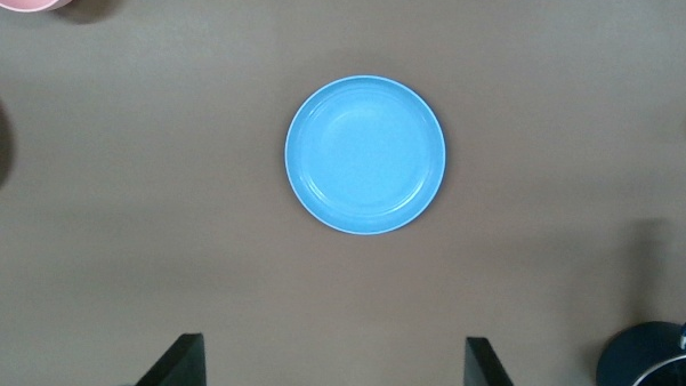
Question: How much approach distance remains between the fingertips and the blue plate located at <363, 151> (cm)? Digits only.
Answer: 41.4

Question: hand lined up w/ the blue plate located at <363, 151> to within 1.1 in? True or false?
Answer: False

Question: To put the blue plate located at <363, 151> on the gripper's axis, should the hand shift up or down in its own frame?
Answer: up

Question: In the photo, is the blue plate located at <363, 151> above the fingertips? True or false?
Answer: True

